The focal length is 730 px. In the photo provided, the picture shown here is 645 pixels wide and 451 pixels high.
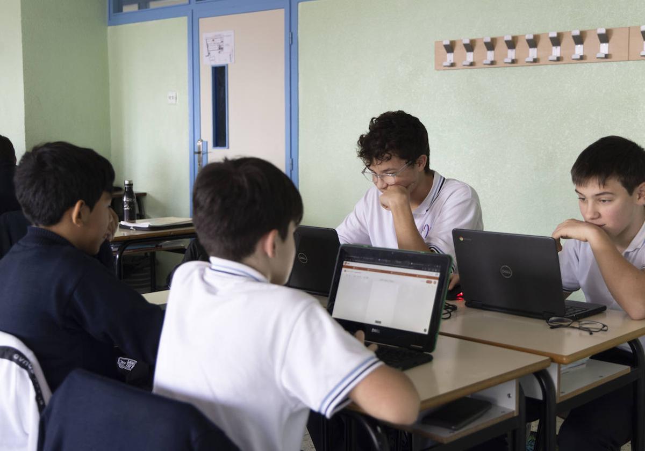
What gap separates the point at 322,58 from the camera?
487 centimetres

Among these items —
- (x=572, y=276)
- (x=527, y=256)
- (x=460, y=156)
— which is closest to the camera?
(x=527, y=256)

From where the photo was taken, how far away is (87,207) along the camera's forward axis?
5.66 ft

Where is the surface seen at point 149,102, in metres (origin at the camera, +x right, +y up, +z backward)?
(-1.42, 1.01, -5.98)

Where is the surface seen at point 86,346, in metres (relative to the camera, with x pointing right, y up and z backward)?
(-0.53, -0.27, -1.65)

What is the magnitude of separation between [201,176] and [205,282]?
0.20m

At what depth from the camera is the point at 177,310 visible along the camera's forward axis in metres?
1.37

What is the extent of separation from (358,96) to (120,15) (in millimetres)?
2538

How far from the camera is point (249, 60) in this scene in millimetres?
5262

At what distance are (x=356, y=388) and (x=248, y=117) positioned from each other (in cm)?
428

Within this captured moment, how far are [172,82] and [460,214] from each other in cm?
374

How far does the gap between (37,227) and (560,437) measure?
1.53 metres

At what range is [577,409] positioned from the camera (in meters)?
2.12

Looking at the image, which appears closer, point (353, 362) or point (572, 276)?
point (353, 362)

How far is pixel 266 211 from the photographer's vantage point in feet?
4.33

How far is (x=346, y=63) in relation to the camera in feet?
15.6

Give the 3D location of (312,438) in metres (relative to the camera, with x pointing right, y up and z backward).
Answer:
(-0.03, -0.67, -2.28)

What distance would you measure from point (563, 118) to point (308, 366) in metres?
3.06

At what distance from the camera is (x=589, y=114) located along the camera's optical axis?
12.3ft

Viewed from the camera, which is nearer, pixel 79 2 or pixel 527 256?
pixel 527 256

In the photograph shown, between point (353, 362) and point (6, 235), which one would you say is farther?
point (6, 235)

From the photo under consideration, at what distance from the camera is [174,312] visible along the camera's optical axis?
54.0 inches

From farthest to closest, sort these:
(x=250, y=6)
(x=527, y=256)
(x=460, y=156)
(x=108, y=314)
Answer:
(x=250, y=6) → (x=460, y=156) → (x=527, y=256) → (x=108, y=314)
